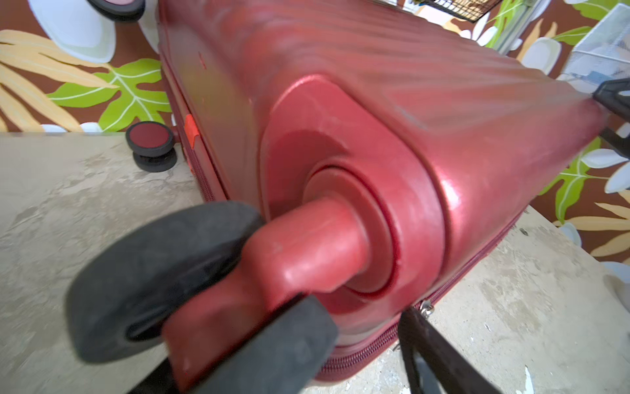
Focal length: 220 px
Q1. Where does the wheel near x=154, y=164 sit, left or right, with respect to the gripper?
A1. left

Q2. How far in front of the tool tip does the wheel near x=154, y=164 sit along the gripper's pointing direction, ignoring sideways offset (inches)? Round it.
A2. 10 inches

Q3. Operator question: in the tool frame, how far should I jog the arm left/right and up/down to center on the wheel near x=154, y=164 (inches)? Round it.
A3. 9 inches to the left, then 1 inch down

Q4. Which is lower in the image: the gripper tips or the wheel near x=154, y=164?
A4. the gripper tips

